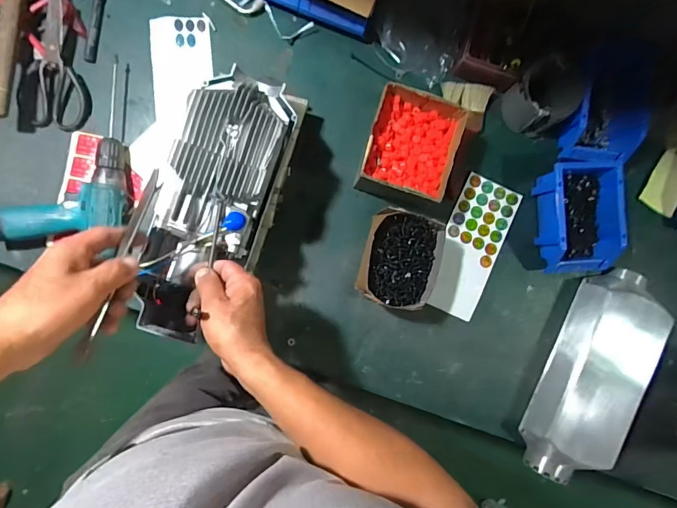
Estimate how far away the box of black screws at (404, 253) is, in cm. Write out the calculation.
Edge pixels: (414, 213), (388, 307)
Real span: about 15.8 cm
Apparent span = sqrt((414 - 388)^2 + (307 - 213)^2) = 98 px
Focal length: about 400 px
Distance = focal length * real span / apparent span = 400 * 15.8 / 98 = 64.5 cm
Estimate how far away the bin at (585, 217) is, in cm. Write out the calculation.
Edge pixels: (579, 162), (579, 272)
Real span: about 19.0 cm
Apparent span = 272 - 162 = 110 px
Distance = focal length * real span / apparent span = 400 * 19.0 / 110 = 69.1 cm
